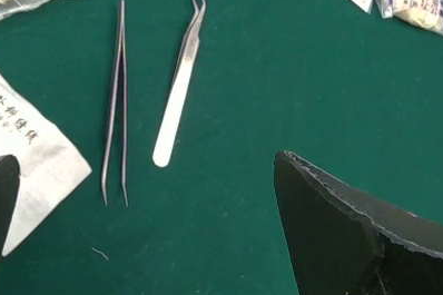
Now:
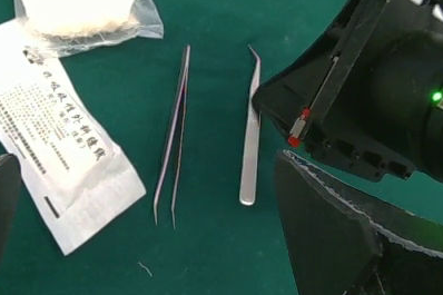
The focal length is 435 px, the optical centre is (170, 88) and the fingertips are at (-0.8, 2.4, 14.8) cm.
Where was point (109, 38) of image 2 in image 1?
[26, 2]
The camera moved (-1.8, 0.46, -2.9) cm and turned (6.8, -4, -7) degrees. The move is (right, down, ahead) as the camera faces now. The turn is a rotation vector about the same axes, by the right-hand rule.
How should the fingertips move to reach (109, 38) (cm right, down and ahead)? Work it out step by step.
Same point in image 1: (26, 2)
Lens distortion: small
Corrected for the turn = (26, 2) rotated by (-6.8, 4, 7) degrees = (69, 41)
Disparity in x = 69 - 109 = -40 px
Pixels from centre = 69 - 170 = -101 px
Depth = (focal length * move right - pixels from centre * move ahead) / disparity = (435 * (-1.8) - (-101) * (-2.9)) / (-40) = (-783 - 292.9) / (-40) = -1075.9 / (-40) = 26.9 cm
Right of the camera = (x - centre x) * depth / focal length = (109 - 170) * 26.9 / 435 = -3.8 cm
Down from the camera = (y - centre y) * depth / focal length = (38 - 88) * 26.9 / 435 = -3.1 cm
From the fingertips = (right, down, depth) - fingertips = (-3.8, -3.1, 26.9) - (-0.8, 2.4, 14.8) = (-3.0, -5.5, 12.1) cm
Between the fingers? no
